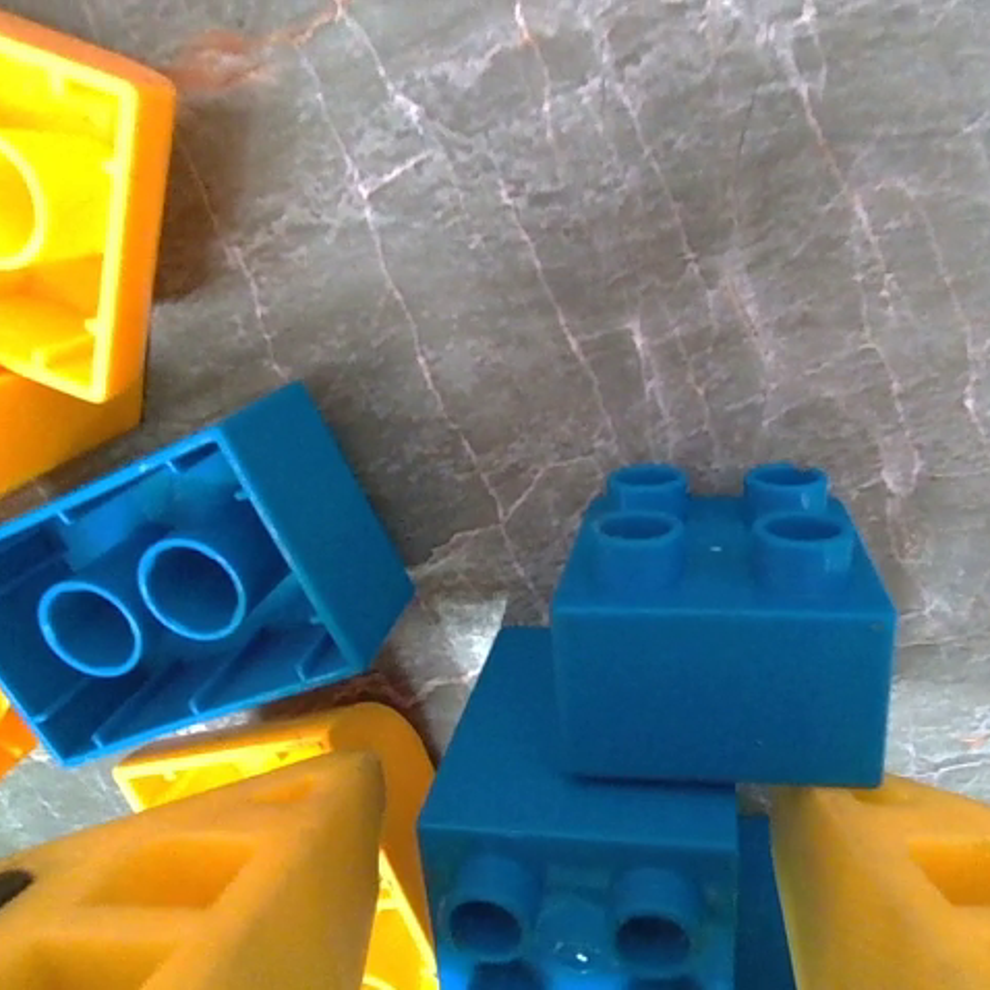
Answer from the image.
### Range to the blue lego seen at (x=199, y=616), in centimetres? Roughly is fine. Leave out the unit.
10

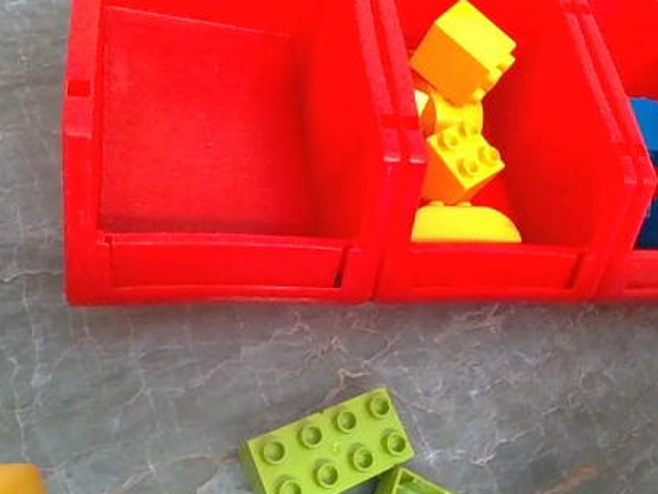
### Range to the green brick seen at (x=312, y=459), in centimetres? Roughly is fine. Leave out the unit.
24

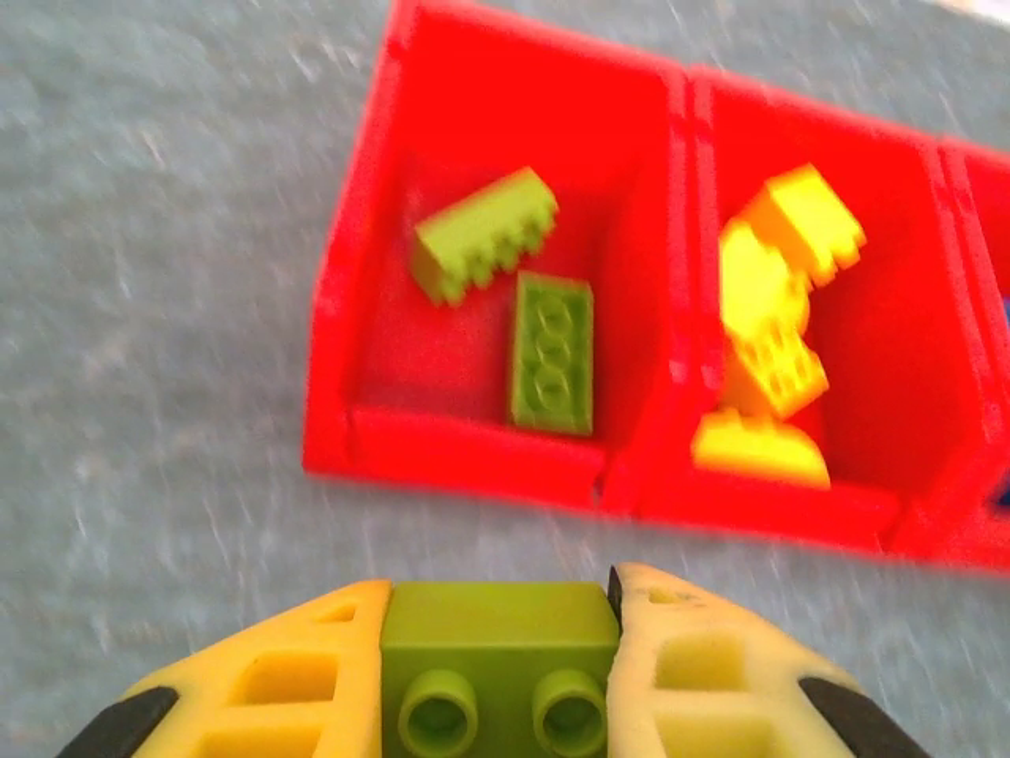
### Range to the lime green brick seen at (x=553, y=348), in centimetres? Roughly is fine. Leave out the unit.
26

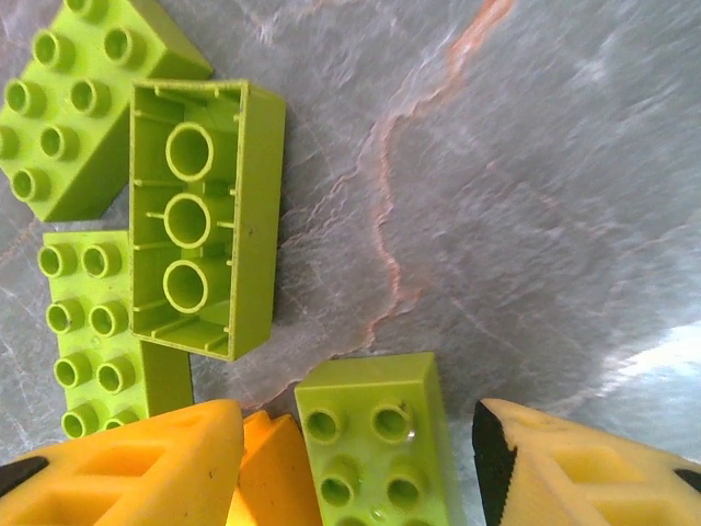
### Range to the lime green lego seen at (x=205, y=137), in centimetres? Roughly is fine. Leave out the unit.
10

